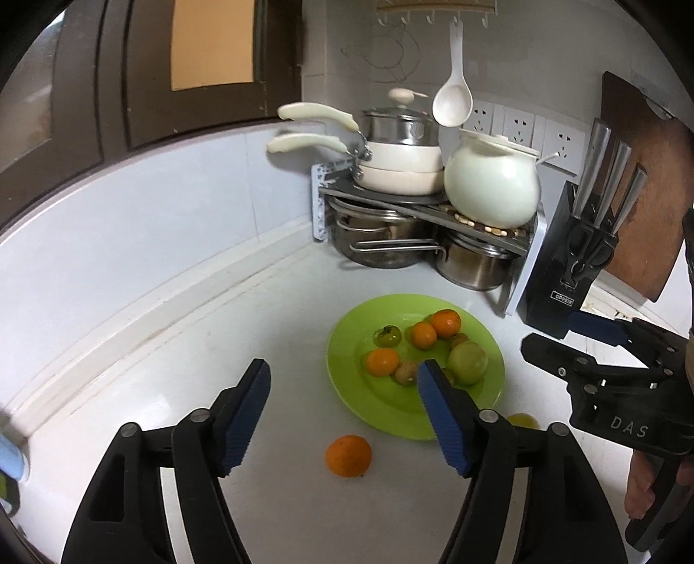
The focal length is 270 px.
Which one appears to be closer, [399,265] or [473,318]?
[473,318]

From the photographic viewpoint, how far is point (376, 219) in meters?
0.404

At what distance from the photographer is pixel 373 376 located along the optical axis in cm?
29.0

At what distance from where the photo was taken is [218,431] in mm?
67

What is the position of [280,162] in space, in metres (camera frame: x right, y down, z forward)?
(-0.110, -0.229, 0.417)

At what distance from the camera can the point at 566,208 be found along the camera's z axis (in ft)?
0.855

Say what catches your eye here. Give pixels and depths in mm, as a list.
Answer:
- pot rack (431, 214): 368 mm
- lime green plate (369, 404): 254 mm
- white ceramic pot (492, 187): 285 mm
- loose orange (348, 449): 197 mm
- black knife block (573, 265): 270 mm

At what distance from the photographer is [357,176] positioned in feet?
1.392

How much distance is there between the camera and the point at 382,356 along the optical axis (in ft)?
0.924

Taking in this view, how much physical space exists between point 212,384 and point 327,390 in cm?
13.8

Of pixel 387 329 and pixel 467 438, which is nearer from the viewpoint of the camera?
pixel 467 438

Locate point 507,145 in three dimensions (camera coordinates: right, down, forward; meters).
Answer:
(0.204, -0.185, 0.249)

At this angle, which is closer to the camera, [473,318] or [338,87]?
[473,318]

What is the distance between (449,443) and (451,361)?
0.714 ft

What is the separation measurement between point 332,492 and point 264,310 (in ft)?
0.879

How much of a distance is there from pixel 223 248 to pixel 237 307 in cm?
10.2

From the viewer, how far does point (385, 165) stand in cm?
38.5

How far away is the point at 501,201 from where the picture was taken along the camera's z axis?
29.0 centimetres
